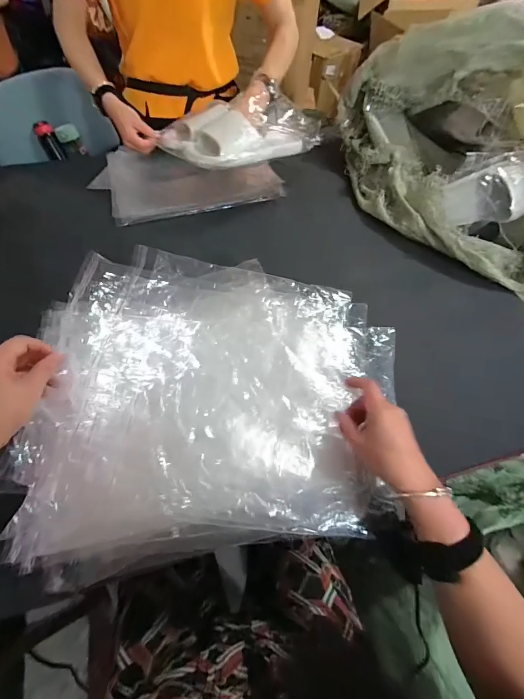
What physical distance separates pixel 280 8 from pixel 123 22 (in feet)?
1.132

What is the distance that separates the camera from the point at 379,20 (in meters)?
1.811

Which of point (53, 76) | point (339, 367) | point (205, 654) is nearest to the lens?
point (205, 654)

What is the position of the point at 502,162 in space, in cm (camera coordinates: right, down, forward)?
(46.0, -35.9, 61.4)

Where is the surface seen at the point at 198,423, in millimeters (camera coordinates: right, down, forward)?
(-88, 102, 433)

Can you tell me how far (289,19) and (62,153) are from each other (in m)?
1.070

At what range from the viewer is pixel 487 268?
62.9 cm

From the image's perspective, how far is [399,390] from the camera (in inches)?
34.84

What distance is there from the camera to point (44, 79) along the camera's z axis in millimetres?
1170

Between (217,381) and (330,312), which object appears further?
(330,312)

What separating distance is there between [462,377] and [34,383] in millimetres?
842

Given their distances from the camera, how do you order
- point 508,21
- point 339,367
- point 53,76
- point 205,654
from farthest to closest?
1. point 53,76
2. point 508,21
3. point 339,367
4. point 205,654

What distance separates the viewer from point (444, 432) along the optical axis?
80.5 centimetres

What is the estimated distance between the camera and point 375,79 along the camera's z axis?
74.2cm

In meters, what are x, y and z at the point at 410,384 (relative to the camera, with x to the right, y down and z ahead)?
(0.402, 0.094, 0.868)

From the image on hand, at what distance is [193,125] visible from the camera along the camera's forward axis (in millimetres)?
674

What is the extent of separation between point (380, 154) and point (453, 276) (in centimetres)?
32.9

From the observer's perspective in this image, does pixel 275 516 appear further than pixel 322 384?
No

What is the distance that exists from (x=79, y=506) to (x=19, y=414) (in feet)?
0.467

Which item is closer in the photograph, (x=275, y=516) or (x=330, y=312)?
(x=275, y=516)

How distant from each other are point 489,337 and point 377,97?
61.8cm

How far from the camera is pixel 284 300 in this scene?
21.47 inches

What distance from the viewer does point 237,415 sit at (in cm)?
44.7
